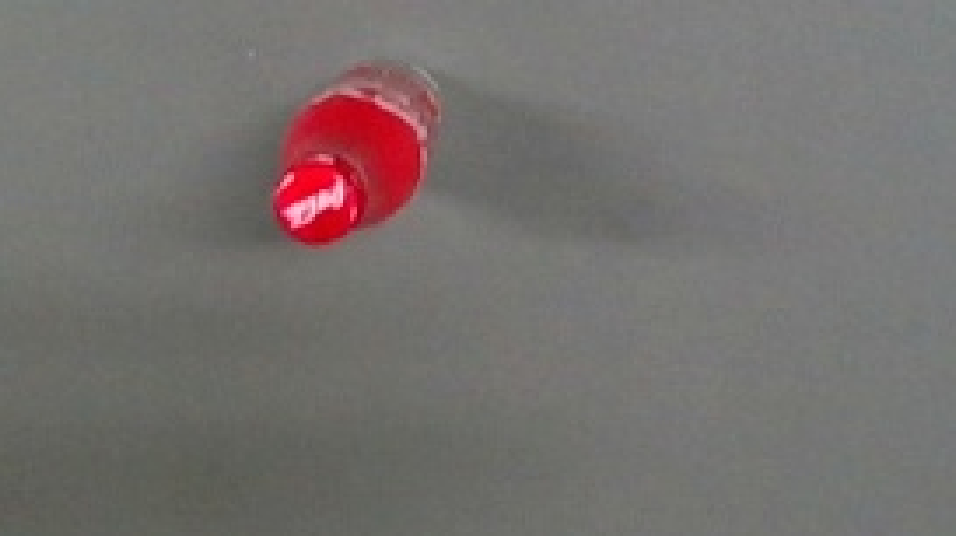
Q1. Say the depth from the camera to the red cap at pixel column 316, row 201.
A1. Roughly 42.6 centimeters.

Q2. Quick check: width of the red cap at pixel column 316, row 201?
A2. About 2.8 centimeters, judging by the image.

